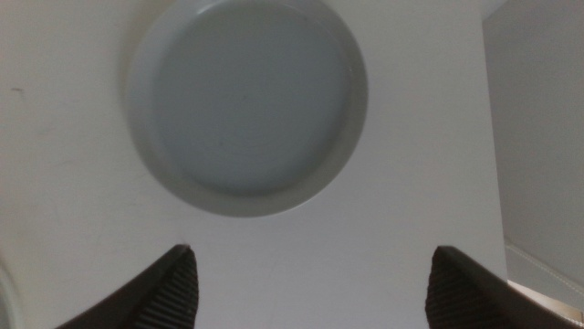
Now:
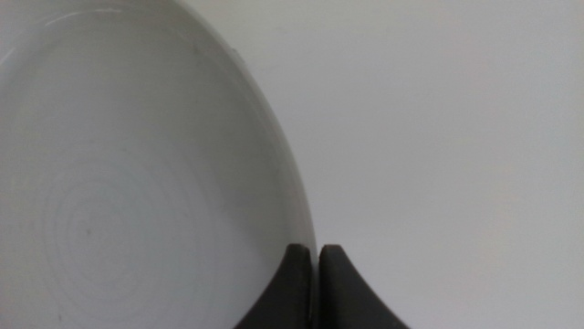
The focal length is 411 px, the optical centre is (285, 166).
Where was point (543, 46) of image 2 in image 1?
[426, 65]
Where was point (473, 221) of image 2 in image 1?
[388, 153]
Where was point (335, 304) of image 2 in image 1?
on the gripper
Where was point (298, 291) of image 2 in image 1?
on the gripper
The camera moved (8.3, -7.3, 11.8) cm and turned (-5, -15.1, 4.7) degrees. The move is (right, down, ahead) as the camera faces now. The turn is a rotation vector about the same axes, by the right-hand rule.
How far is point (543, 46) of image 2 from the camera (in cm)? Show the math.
In image 1: (426, 65)
Lens distortion: small
Without the rotation = (426, 65) rotated by (5, 15.1, -4.7) degrees = (557, -10)
Shift in y = -10 − 46 = -56 px
Pixels from centre = -10 − 166 = -176 px
Depth = (focal length × move down − pixels from centre × move ahead) ÷ shift = (411 × (-7.3) − (-176) × 11.8) ÷ (-56) = (-3000.3 − (-2076.8)) ÷ (-56) = -923.5 ÷ (-56) = 16.5 cm
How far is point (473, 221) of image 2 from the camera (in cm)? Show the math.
In image 1: (388, 153)
Lens distortion: small
Without the rotation = (388, 153) rotated by (5, 15.1, -4.7) degrees = (513, 99)
Shift in y = 99 − 221 = -122 px
Pixels from centre = 99 − 166 = -67 px
Depth = (focal length × move down − pixels from centre × move ahead) ÷ shift = (411 × (-7.3) − (-67) × 11.8) ÷ (-122) = (-3000.3 − (-790.6)) ÷ (-122) = -2209.7 ÷ (-122) = 18.1 cm
